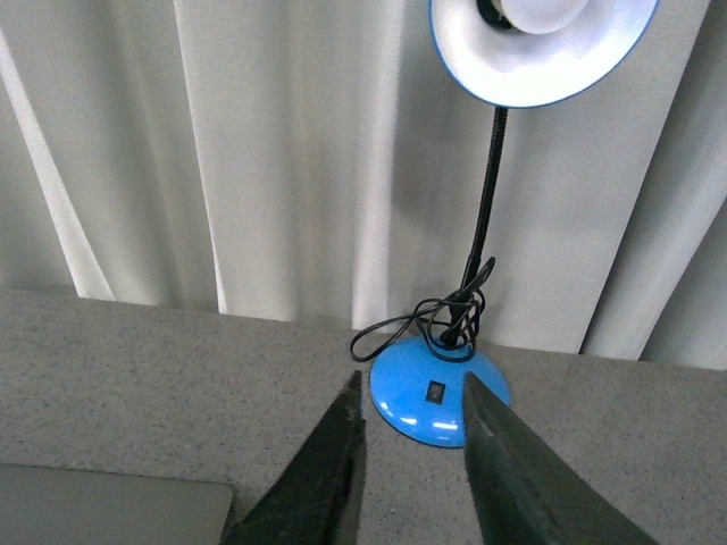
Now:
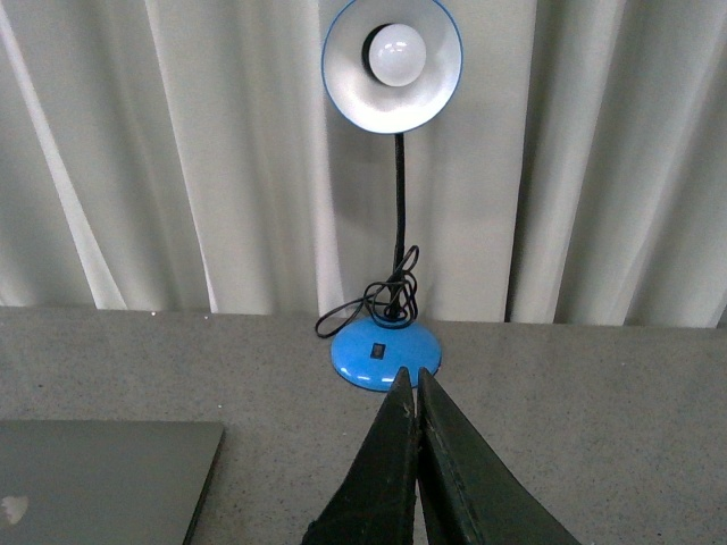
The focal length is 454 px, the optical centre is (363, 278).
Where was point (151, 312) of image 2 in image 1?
[145, 307]
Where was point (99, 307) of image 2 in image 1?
[80, 294]
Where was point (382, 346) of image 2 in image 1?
[441, 387]
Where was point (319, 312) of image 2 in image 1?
[354, 324]
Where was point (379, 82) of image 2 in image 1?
[507, 26]
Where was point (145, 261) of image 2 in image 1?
[140, 244]
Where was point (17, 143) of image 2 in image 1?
out of view
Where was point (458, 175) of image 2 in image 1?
[562, 169]
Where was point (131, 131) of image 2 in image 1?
[127, 73]
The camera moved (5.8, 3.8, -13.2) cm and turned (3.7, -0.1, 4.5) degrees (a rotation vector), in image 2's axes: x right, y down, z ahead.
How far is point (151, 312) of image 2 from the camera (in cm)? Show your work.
Match in image 1: (145, 307)
Lens distortion: small
Corrected for the turn = (145, 307) rotated by (-3.7, 0.1, -4.5) degrees = (148, 354)
Shift in y = 354 - 312 = 42 px
Pixels from centre = 354 - 278 = 76 px
Depth = (focal length * move down - pixels from centre * move ahead) / shift = (454 * 3.8 - 76 * (-13.2)) / 42 = (1725.2 - (-1003.2)) / 42 = 2728.4 / 42 = 65.0 cm
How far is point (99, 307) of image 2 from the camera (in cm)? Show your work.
Match in image 1: (80, 294)
Lens distortion: small
Corrected for the turn = (80, 294) rotated by (-3.7, 0.1, -4.5) degrees = (83, 346)
Shift in y = 346 - 307 = 39 px
Pixels from centre = 346 - 278 = 68 px
Depth = (focal length * move down - pixels from centre * move ahead) / shift = (454 * 3.8 - 68 * (-13.2)) / 39 = (1725.2 - (-897.6)) / 39 = 2622.8 / 39 = 67.3 cm
